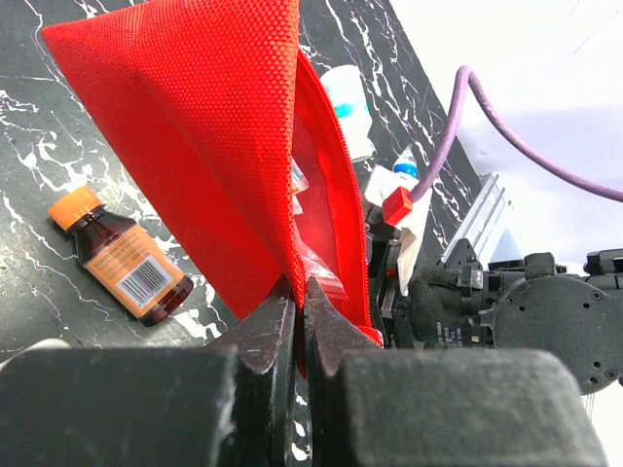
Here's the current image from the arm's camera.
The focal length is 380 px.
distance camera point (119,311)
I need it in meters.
0.270
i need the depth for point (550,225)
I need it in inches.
27.7
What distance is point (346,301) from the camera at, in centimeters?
18.0
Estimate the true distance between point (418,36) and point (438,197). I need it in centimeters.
26.2
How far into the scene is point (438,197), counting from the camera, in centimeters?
56.4
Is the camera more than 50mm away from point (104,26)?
Yes.
